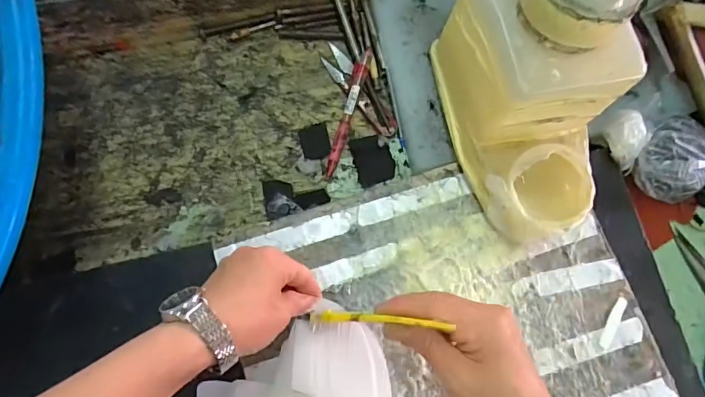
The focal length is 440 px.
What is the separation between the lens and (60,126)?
17.22 inches

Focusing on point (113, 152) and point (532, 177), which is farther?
point (113, 152)

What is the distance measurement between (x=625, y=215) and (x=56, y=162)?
55.4 cm

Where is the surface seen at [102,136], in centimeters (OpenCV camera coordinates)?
(-24.8, -6.2, 43.4)

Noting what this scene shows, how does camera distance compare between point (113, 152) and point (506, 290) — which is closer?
point (506, 290)

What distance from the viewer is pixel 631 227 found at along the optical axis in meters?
0.42

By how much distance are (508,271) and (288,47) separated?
1.041 feet

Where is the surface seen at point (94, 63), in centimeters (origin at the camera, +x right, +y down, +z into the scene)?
(-26.8, -14.0, 45.5)

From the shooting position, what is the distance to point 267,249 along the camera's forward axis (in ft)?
1.03

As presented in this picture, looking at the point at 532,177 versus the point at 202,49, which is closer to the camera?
the point at 532,177

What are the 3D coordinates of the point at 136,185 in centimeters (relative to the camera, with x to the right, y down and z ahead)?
(-20.9, -1.3, 42.3)

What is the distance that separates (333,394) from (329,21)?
0.37m

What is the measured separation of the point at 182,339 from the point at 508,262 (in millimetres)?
277

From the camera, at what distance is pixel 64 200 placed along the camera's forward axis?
1.386 ft

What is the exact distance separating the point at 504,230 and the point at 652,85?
0.780 feet

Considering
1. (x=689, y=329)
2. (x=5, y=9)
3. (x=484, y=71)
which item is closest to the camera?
(x=5, y=9)

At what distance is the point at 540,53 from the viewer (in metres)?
0.30

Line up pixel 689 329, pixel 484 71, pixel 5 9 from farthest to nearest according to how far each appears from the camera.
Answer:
pixel 689 329 → pixel 484 71 → pixel 5 9

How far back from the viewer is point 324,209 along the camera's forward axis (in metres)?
0.39

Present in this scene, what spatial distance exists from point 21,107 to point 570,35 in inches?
13.24

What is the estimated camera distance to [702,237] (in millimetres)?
450

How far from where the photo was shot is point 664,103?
0.45m

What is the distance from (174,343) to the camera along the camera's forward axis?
24.6cm
